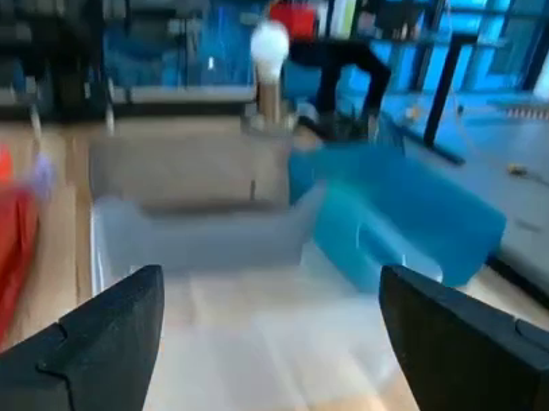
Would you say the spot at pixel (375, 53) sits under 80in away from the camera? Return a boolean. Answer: False
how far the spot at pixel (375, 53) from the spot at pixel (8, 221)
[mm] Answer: Best guess: 3130mm.
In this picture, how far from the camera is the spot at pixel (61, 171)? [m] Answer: About 0.51m.
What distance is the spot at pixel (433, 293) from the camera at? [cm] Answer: It's roughly 9cm from the lens.
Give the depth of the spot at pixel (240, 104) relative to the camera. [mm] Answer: About 778mm.
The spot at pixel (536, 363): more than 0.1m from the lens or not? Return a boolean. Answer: False
